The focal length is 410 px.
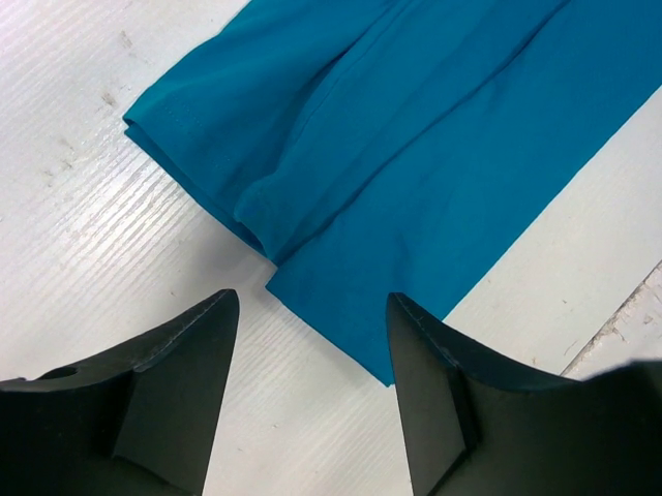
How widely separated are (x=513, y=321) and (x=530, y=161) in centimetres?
10.6

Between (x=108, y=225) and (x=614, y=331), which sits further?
(x=614, y=331)

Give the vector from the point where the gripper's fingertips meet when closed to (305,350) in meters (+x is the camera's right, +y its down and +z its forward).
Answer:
(-0.007, 0.040, 0.092)

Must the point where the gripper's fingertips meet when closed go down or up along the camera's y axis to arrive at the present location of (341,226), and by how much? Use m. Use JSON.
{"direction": "up", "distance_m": 0.033}

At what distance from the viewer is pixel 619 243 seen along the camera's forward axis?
28.5cm

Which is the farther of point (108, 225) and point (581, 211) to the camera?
point (581, 211)

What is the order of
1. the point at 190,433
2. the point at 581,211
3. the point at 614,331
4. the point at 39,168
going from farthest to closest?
the point at 614,331
the point at 581,211
the point at 39,168
the point at 190,433

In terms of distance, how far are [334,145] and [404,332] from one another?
13.3 centimetres

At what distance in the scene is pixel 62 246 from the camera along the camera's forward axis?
7.91 inches

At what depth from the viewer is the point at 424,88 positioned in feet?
0.752

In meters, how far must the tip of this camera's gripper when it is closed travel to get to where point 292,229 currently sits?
0.078

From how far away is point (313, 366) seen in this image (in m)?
0.244

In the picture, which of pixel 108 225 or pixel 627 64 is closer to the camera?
pixel 108 225

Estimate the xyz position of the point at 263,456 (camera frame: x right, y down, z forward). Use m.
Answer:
(-0.039, 0.123, 0.246)

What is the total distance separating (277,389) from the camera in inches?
9.48

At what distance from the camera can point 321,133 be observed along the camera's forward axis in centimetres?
21.8

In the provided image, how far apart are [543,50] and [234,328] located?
24.4 centimetres

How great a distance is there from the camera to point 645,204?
11.20 inches

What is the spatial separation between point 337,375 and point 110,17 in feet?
0.739

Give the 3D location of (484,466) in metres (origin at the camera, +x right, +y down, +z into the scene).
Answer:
(0.026, 0.034, 0.065)

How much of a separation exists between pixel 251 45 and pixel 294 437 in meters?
0.224

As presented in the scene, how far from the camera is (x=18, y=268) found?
198 millimetres

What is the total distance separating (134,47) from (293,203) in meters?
0.108

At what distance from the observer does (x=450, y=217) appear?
0.802 feet

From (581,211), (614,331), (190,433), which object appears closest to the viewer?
(190,433)

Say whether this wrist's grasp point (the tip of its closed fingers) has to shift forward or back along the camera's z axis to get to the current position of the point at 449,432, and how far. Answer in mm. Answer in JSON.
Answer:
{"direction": "back", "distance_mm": 73}

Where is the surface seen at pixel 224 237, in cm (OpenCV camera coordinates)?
(-5.5, -0.9, 21.9)
